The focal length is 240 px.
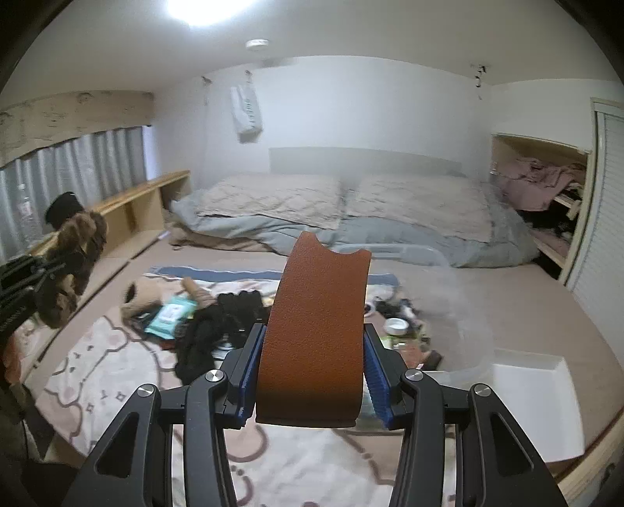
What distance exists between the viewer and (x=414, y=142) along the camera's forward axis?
1024mm

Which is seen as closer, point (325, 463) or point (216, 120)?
point (325, 463)

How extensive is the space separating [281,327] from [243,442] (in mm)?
352

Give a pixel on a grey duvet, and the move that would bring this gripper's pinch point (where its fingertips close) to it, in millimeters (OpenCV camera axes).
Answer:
(351,218), offset (141, -223, 754)

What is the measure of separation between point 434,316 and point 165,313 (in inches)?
26.31

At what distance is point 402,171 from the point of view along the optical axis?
1030 millimetres

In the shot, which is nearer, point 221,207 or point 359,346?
point 359,346

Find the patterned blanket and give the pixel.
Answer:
(98,359)

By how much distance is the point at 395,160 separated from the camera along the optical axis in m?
1.080

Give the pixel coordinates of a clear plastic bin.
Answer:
(437, 296)

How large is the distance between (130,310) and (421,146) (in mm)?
1364

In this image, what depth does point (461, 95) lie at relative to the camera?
819 millimetres

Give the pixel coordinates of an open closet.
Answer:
[542,195]

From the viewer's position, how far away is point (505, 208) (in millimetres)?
760

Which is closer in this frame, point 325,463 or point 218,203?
point 325,463

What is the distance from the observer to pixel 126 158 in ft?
2.976

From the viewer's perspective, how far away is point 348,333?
4.01 inches

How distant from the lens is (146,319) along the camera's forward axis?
0.510 m

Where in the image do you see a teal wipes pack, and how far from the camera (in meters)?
(172, 314), 0.514 meters

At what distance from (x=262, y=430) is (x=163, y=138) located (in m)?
1.531

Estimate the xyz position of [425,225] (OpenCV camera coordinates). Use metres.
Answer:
(0.422, -0.166, 0.838)

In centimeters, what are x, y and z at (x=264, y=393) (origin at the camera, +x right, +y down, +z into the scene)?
(-1.9, 4.8, 8.5)
